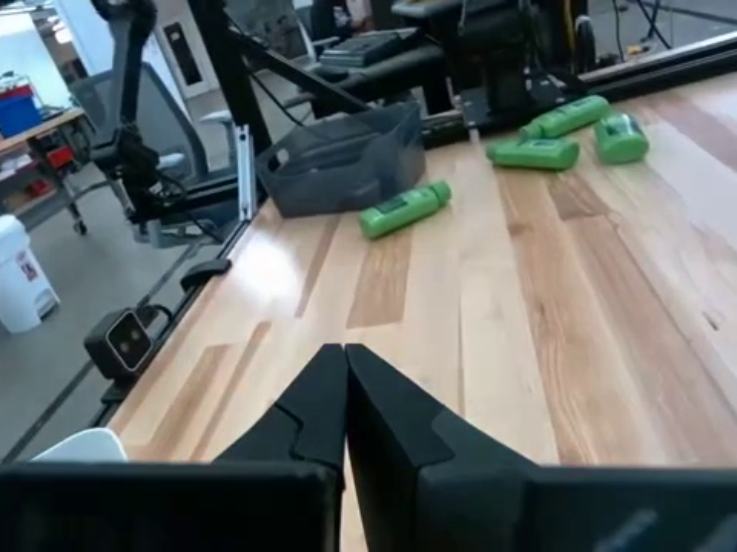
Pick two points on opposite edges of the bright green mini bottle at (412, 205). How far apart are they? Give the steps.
Real size ≈ 10.4 cm
Opposite edges: (361, 229), (449, 189)
Size in pixels = √((449 - 361)² + (229 - 189)²) = 97 px
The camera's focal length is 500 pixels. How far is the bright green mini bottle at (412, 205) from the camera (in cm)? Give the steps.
Depth = focal length × real size / size in pixels = 500 × 10.4 / 97 = 53.6 cm
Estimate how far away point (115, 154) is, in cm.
82.4
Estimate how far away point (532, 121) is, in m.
0.652
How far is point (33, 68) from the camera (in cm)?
459.7
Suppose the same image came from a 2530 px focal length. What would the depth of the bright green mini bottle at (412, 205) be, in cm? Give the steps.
Depth = focal length × real size / size in pixels = 2530 × 10.4 / 97 = 271.3 cm
